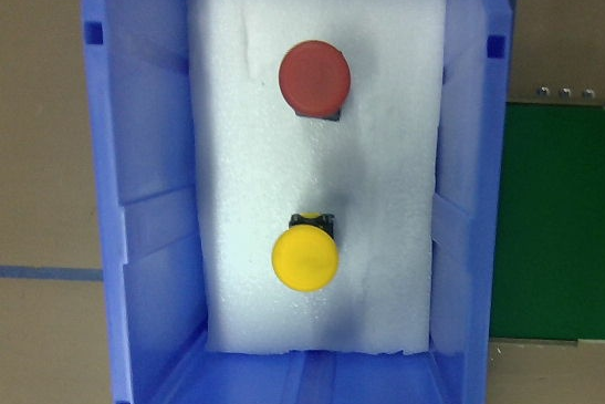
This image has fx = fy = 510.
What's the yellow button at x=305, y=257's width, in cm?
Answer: 3.7 centimetres
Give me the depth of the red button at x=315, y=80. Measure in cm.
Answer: 27.5 centimetres
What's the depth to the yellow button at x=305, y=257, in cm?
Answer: 29.2 centimetres
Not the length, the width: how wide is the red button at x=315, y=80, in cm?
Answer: 3.8 centimetres
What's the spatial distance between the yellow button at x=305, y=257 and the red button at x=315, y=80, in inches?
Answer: 3.8 inches
